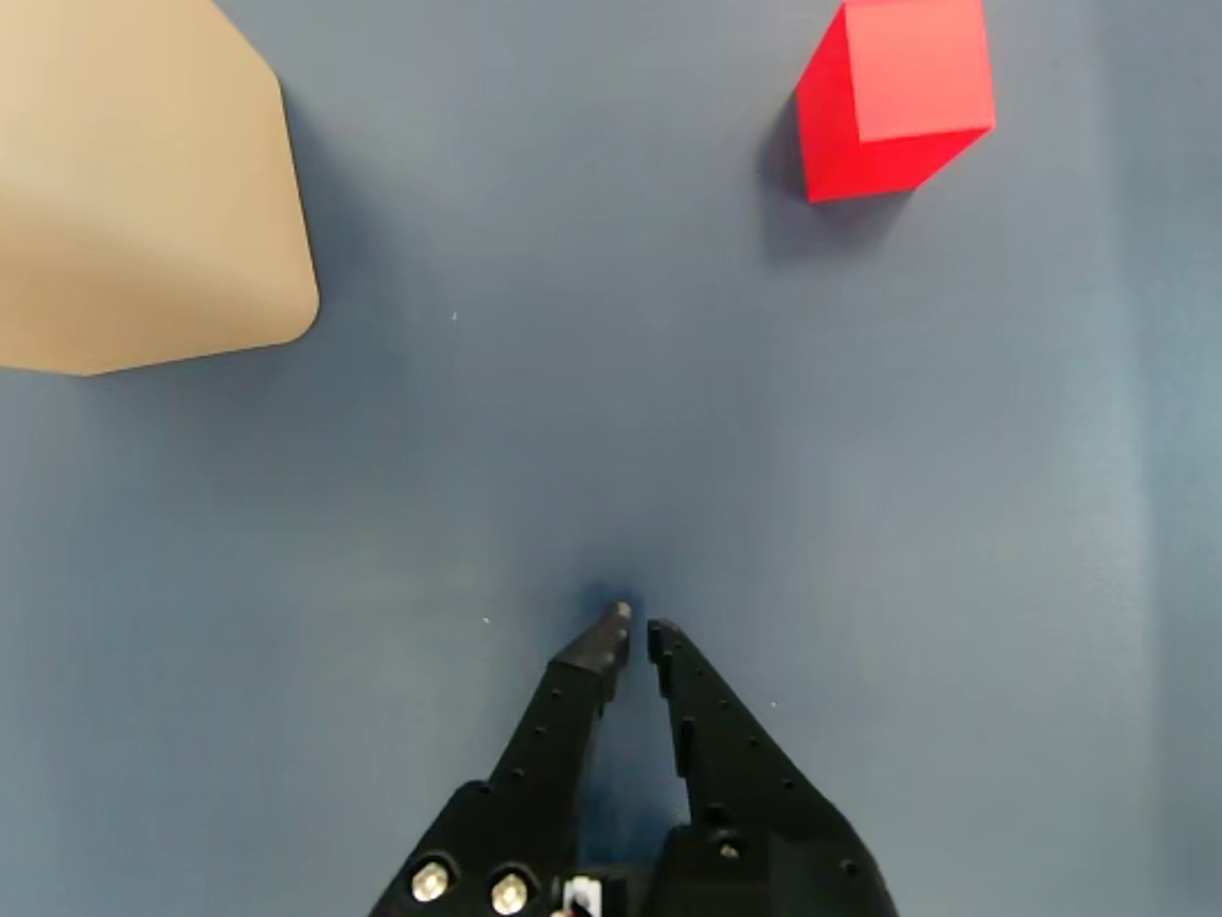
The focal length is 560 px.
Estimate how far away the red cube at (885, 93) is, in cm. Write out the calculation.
Physical size ~ 4.6 cm
Edge pixels: (795, 104), (990, 81)
Size in pixels = sqrt((990 - 795)**2 + (104 - 81)**2) = 196 px
Depth = focal length * physical size / size in pixels = 560 * 4.6 / 196 = 13.1 cm
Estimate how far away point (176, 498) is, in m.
0.16
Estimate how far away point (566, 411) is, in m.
0.16
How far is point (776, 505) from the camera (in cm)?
16.2
